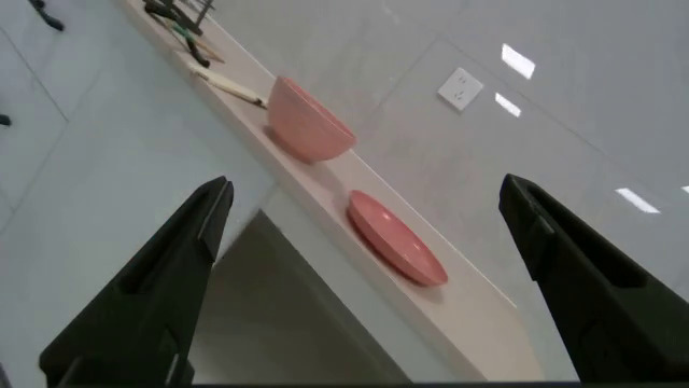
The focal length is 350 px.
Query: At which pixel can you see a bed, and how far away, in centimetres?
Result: can't see any bed
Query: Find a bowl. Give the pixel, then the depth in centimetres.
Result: <307, 122>, 46.4 centimetres
